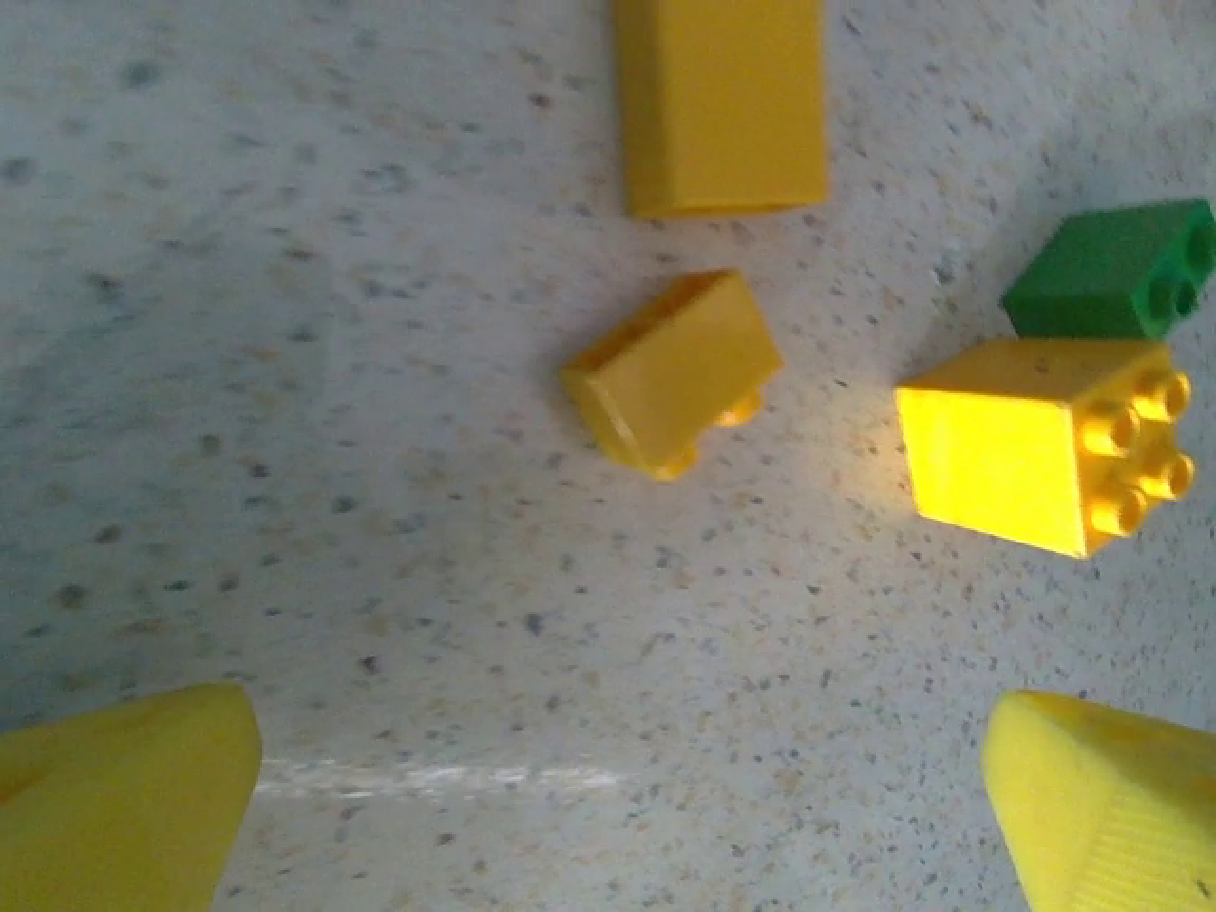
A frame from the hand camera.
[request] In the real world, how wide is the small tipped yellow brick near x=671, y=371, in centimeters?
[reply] Looks like 2.3 cm.
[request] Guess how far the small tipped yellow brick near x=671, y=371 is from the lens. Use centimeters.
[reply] 11.6 cm, roughly.
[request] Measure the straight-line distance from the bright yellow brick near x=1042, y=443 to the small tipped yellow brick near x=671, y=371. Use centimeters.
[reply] Roughly 7.3 cm.
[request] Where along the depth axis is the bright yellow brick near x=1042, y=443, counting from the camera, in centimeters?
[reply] 13.5 cm, roughly.
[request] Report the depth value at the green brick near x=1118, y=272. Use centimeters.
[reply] I'd say 15.3 cm.
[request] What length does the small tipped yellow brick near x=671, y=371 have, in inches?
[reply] close to 1.4 in
